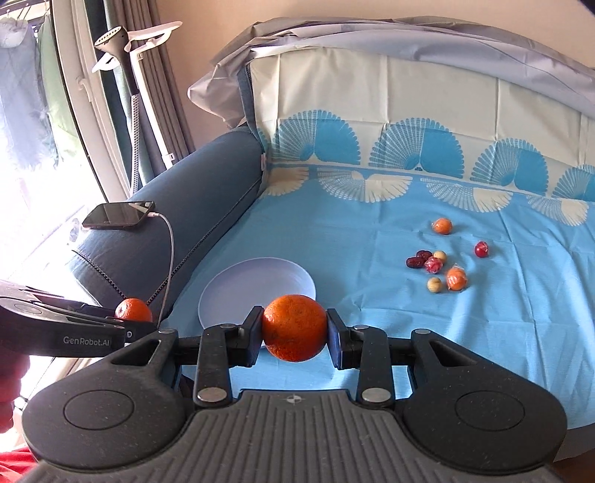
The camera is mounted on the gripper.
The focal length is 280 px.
**Question:** So how far away from us is point (380, 139) in this picture (centimeters)?
**Answer:** 70.9 centimeters.

**Question:** If you measured from the camera, would point (95, 156) or point (190, 425) be closer?
**Answer:** Point (190, 425).

**Question:** point (222, 180) vs point (150, 286), which is further away
**Answer:** Point (222, 180).

**Question:** is the camera less than 50 centimeters away from point (189, 101)
**Answer:** No.

**Question:** What's the range from the camera to point (230, 154) (centimeters)?
**Answer:** 71.7 centimeters.

